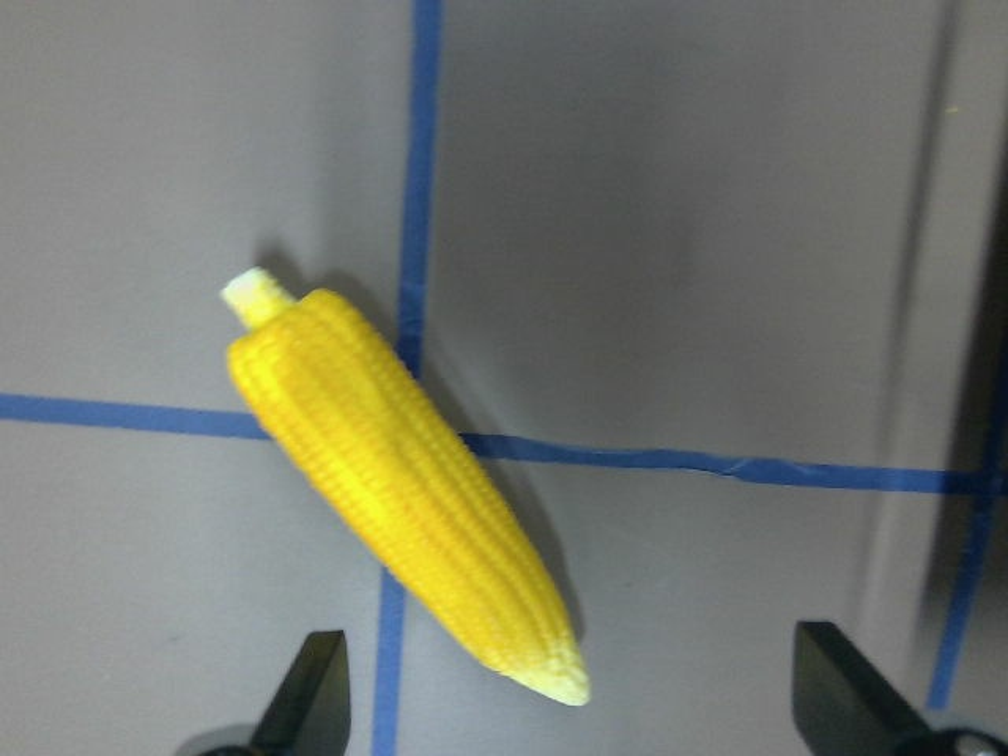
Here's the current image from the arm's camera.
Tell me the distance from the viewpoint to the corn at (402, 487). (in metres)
0.253 m.
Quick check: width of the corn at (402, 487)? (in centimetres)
5.0 cm.
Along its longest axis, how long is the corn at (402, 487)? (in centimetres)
21.0 cm.
